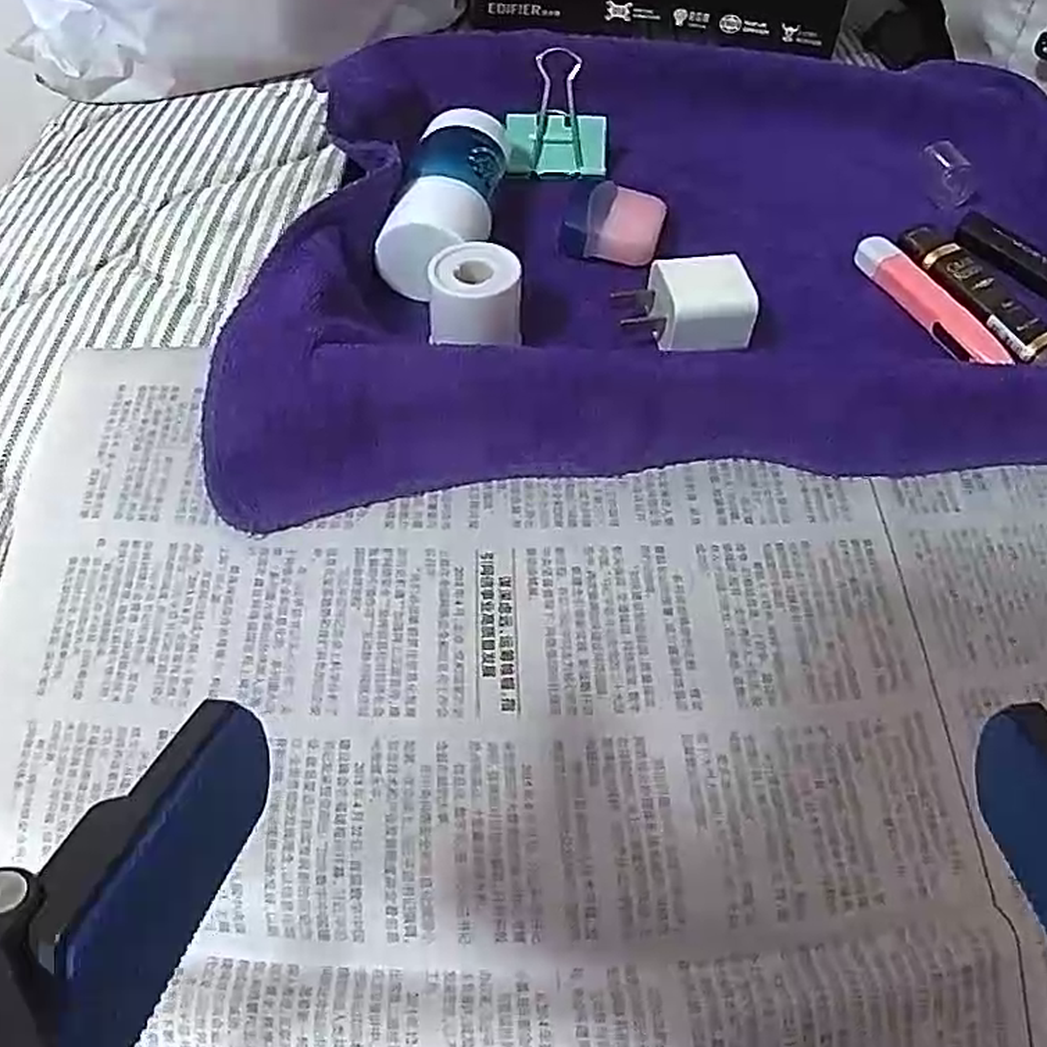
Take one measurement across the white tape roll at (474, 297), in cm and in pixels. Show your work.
True span: about 2.8 cm
Edge pixels: (428, 293), (521, 293)
Span in pixels = 521 - 428 = 93 px
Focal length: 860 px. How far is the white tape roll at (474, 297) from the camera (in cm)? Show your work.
Depth = focal length * true span / span in pixels = 860 * 2.8 / 93 = 25.9 cm
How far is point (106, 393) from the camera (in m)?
0.25
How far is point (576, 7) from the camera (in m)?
0.42
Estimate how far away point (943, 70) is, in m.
0.40
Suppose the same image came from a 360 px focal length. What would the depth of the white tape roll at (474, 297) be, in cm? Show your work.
Depth = focal length * true span / span in pixels = 360 * 2.8 / 93 = 10.8 cm
